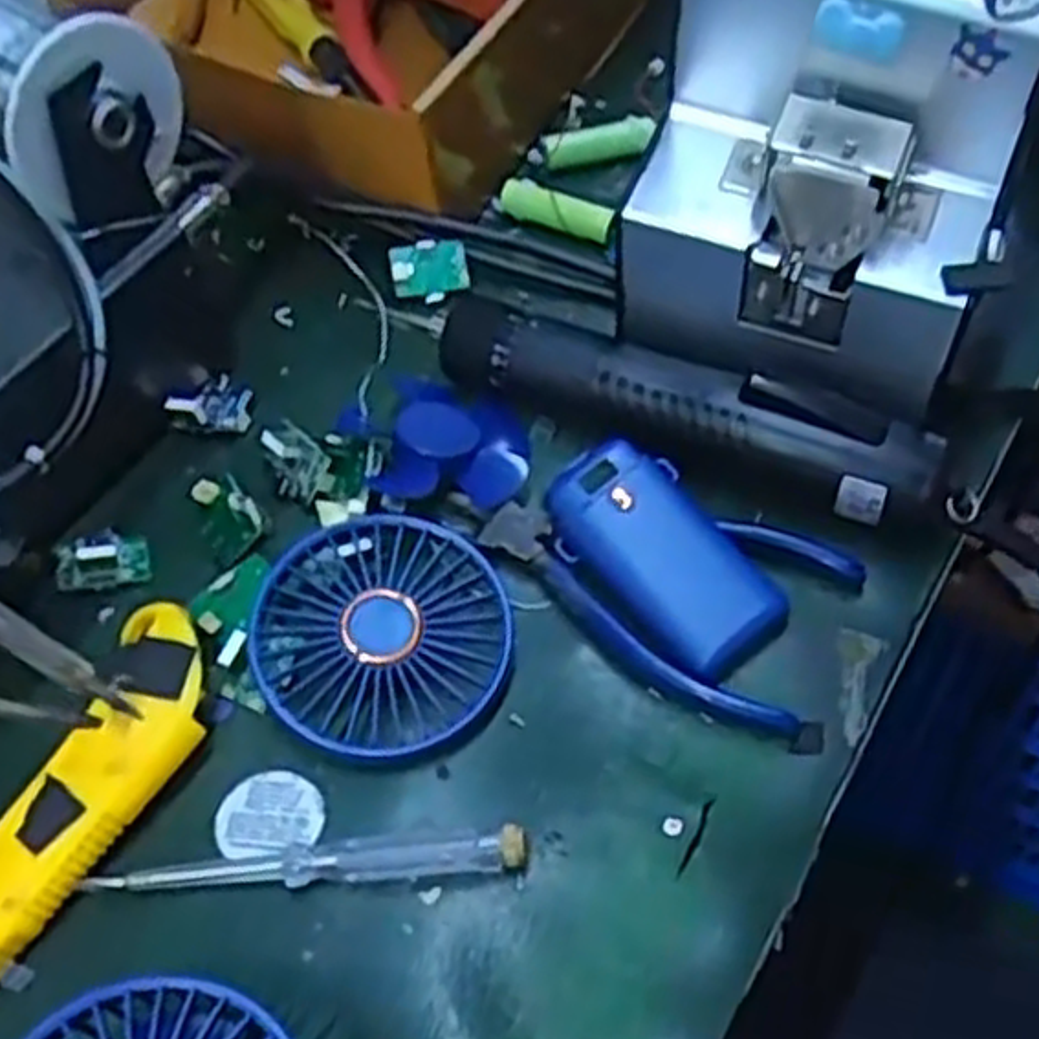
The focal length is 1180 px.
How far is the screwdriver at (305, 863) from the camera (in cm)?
37.4
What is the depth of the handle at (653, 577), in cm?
42.1
